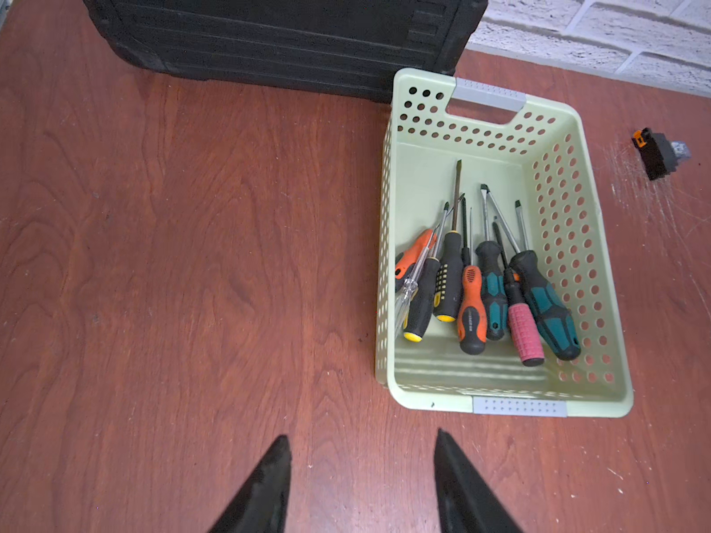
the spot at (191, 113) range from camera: 34.8cm
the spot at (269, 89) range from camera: 37.3cm
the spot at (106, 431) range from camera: 25.2cm
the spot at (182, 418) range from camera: 26.2cm
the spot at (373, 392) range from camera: 28.8cm
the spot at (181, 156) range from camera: 33.2cm
